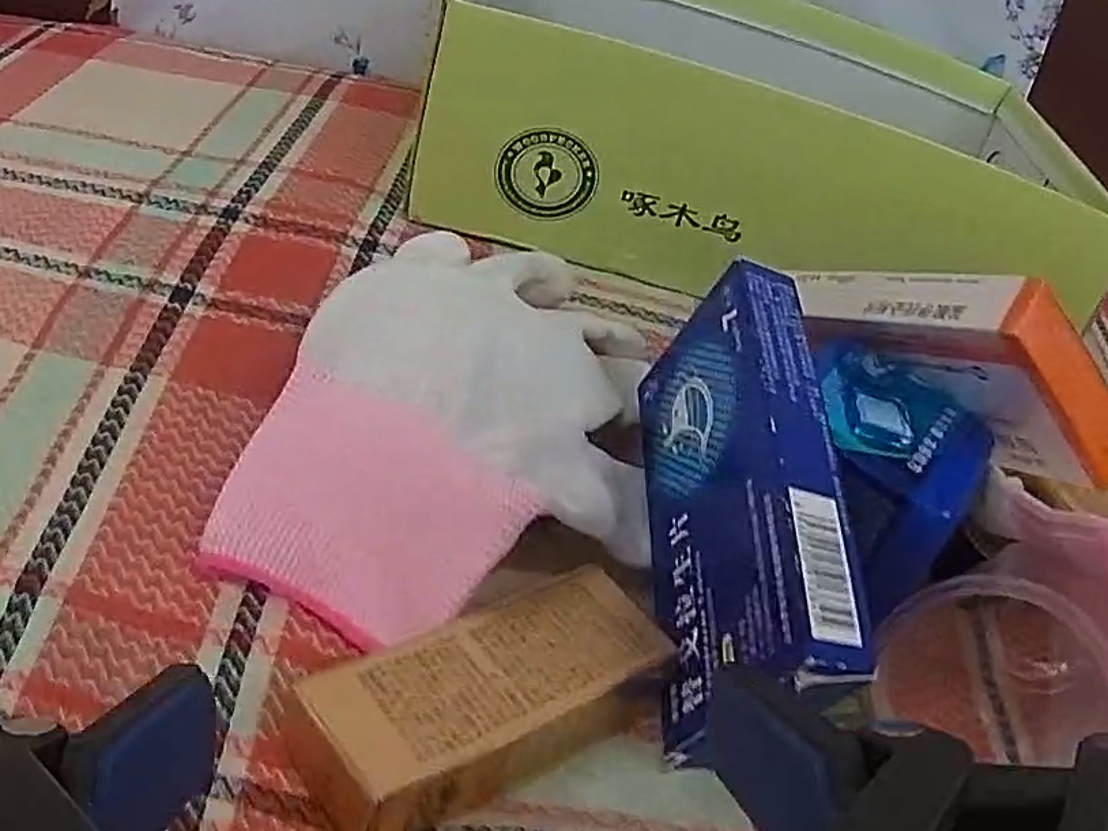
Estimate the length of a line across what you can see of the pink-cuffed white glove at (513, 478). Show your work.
True span ≈ 9.5 cm
Edges: (292, 372), (648, 543)
Apparent span = √((648 - 292)² + (543 - 372)²) = 395 px
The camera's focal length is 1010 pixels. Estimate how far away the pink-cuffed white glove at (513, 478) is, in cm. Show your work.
Depth = focal length × true span / apparent span = 1010 × 9.5 / 395 = 24.3 cm
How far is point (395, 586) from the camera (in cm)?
22.3
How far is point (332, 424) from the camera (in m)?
0.236
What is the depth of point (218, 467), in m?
0.258
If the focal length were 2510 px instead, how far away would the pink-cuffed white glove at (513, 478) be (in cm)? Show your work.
Depth = focal length × true span / apparent span = 2510 × 9.5 / 395 = 60.4 cm
